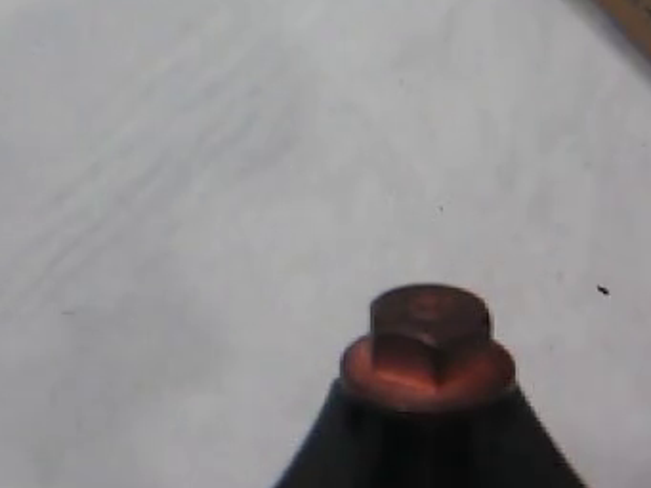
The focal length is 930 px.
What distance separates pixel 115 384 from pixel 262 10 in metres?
0.118

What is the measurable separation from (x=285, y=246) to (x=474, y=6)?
93 mm

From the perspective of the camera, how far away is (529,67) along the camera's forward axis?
0.899ft

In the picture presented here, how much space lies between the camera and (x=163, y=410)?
27.4cm

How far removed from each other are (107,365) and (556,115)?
0.148 metres

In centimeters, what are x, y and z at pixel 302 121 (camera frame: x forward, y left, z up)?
(28.1, 0.7, 3.7)

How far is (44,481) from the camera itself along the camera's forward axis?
27.6 centimetres

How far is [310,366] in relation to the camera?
0.888 feet

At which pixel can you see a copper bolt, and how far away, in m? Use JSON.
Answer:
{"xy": [426, 345], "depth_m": 0.098}

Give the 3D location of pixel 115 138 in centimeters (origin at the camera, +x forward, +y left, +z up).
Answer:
(28.8, 6.3, 3.2)

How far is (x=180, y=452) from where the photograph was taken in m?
0.272

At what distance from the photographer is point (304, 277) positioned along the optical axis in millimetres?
274

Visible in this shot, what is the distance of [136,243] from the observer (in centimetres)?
28.2

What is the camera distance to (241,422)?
27.1 centimetres

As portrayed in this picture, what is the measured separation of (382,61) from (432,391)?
196 mm

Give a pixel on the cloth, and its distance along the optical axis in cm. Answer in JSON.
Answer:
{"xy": [90, 21], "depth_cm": 29.4}
